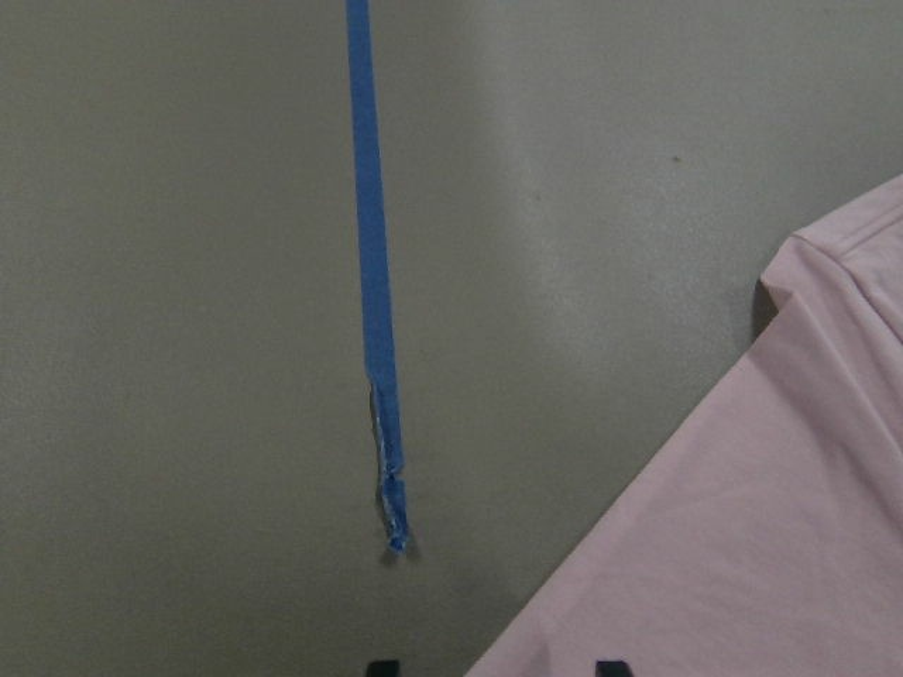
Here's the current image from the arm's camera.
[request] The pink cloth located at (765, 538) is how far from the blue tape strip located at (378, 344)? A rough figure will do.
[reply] 13 centimetres
